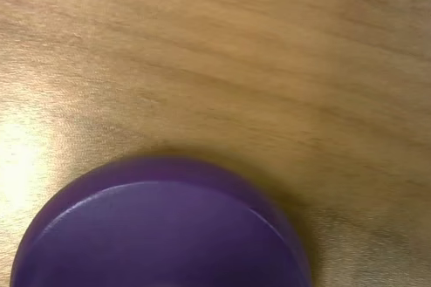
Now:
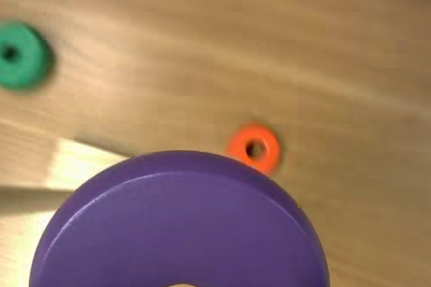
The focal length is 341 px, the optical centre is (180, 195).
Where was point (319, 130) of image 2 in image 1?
out of view
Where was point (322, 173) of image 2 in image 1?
out of view
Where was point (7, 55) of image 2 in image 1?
out of view
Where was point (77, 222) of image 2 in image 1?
moved
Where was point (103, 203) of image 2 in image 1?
moved
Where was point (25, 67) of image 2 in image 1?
out of view
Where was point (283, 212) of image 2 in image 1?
moved
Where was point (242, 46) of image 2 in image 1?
out of view
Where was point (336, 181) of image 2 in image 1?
out of view
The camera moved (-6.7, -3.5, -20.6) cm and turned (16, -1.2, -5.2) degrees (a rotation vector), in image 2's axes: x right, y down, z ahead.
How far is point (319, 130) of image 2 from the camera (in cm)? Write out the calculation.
In image 1: out of view, so can't triangulate
Depth ≈ 29.2 cm
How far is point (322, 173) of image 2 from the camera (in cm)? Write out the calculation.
In image 1: out of view, so can't triangulate
Depth ≈ 29.3 cm
